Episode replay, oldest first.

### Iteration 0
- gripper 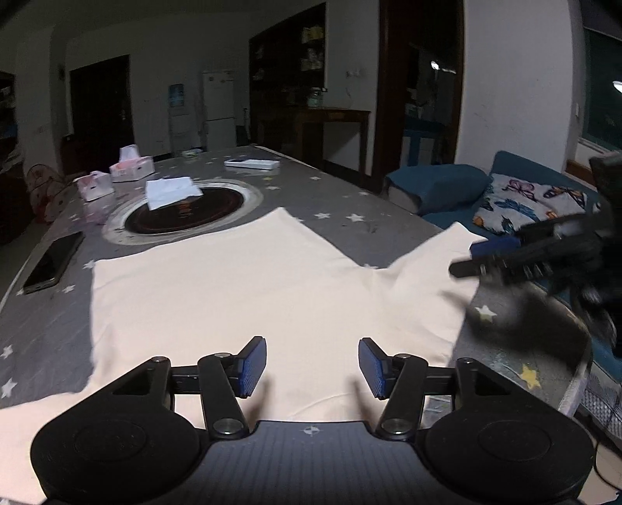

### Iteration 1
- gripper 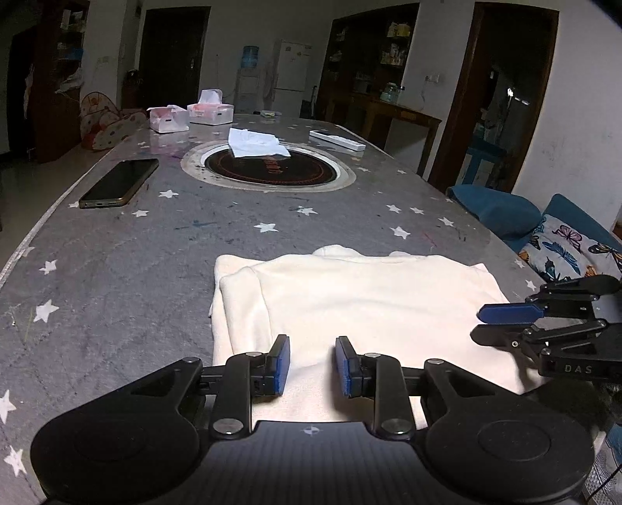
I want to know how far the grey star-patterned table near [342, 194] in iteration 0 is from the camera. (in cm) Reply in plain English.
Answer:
Around 53.3 cm.
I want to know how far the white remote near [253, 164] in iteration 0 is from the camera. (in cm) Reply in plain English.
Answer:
About 70.3 cm from the camera.
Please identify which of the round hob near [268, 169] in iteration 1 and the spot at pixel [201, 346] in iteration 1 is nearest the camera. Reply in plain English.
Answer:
That would be the spot at pixel [201, 346] in iteration 1.
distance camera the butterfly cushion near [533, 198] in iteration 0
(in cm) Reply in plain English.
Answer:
112.2 cm or so.
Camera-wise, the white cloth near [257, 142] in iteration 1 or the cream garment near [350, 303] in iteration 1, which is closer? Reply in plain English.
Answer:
The cream garment is in front.
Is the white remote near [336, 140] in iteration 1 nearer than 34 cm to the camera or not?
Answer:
no
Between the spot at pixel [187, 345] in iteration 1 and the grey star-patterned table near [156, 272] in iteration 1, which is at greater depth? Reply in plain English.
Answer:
The more distant is the grey star-patterned table near [156, 272] in iteration 1.
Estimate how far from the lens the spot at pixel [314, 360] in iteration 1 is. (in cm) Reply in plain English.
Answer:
I'd say 16.5 cm.
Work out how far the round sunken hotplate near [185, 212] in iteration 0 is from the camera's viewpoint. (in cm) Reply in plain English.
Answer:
Roughly 47.8 cm.
